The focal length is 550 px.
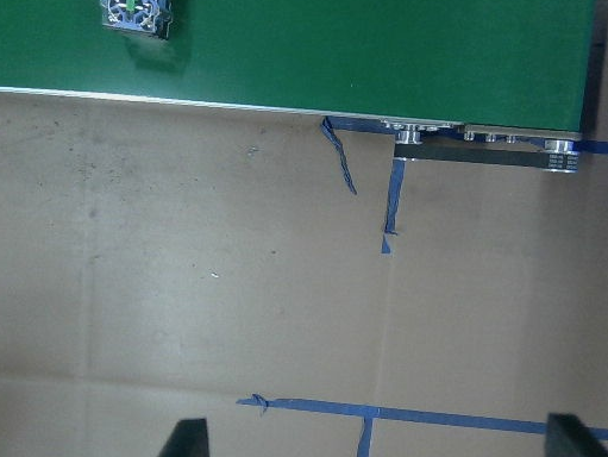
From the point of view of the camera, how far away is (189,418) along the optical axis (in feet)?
1.59

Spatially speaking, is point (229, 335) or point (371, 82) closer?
point (371, 82)

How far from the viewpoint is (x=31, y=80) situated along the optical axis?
1.258 feet

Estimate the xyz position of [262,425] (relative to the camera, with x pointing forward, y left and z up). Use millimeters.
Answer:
(480, 36, -170)

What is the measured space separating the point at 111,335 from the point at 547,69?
0.40m

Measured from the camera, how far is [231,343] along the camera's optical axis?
47.2 centimetres

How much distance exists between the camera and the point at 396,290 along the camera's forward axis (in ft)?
1.49

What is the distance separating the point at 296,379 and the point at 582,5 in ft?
1.16

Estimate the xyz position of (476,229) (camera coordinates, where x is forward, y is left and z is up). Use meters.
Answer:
(0.444, -0.140, 0.000)

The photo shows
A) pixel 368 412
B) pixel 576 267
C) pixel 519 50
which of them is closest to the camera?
pixel 519 50

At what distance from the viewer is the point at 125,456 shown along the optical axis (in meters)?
0.49

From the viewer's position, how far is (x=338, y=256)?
17.92 inches

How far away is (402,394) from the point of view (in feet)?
1.53

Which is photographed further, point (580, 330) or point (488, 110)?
point (580, 330)

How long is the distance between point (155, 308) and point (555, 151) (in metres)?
0.34

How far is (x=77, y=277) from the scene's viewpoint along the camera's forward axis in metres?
0.47

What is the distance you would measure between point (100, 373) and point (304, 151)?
0.26 metres

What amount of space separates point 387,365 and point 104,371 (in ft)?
0.80

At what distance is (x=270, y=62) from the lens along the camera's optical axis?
37.0 centimetres

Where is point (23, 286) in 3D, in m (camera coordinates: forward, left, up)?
(0.478, 0.236, -0.049)

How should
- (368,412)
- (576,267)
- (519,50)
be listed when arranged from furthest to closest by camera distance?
1. (368,412)
2. (576,267)
3. (519,50)

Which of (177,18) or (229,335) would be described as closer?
(177,18)

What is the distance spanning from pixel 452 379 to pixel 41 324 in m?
0.35
